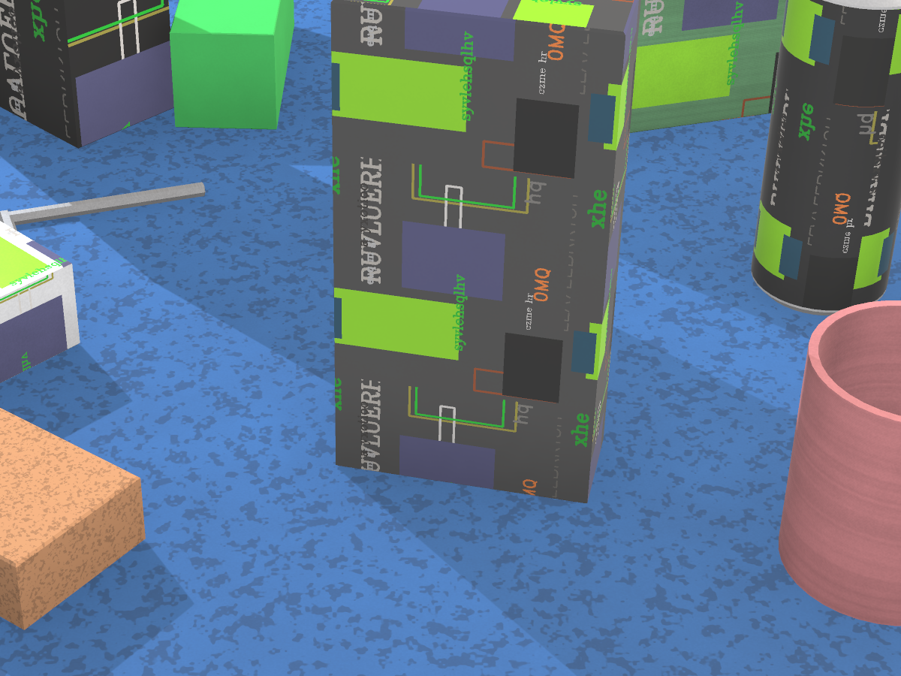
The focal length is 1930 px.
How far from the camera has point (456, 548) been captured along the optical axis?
2.037 feet

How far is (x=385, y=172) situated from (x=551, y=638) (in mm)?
151

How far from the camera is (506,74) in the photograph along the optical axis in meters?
0.561

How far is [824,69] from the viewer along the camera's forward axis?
683 mm

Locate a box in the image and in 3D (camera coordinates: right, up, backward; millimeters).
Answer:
(478,235), at (9, 32, -592)

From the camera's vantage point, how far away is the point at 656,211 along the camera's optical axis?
804 mm

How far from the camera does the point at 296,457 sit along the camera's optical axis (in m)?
0.659

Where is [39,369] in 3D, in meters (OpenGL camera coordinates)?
(-0.149, -0.012, -0.698)

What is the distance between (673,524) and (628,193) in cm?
22.0

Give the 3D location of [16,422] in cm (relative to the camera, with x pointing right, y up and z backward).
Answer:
(-14.1, -2.8, -62.7)

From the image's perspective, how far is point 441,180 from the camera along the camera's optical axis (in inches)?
23.02

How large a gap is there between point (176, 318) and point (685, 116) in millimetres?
267

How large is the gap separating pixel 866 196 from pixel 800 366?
0.067 meters

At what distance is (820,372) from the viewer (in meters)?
0.574

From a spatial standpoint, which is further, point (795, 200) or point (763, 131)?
point (763, 131)

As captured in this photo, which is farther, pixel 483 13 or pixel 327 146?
pixel 327 146

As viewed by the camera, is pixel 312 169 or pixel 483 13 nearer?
pixel 483 13

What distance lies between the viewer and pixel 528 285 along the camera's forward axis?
0.598 m
